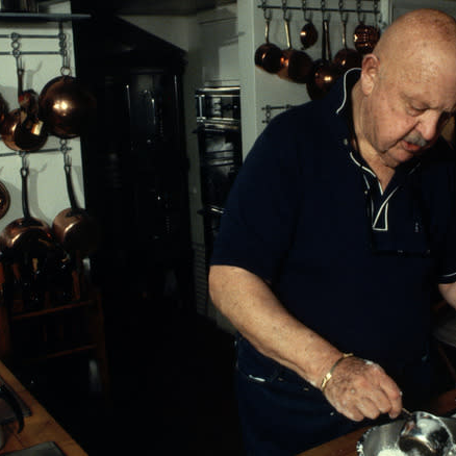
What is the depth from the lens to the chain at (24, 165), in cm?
315.6
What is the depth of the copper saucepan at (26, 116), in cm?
306.6
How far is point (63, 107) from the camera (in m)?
3.12
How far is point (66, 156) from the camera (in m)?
3.26
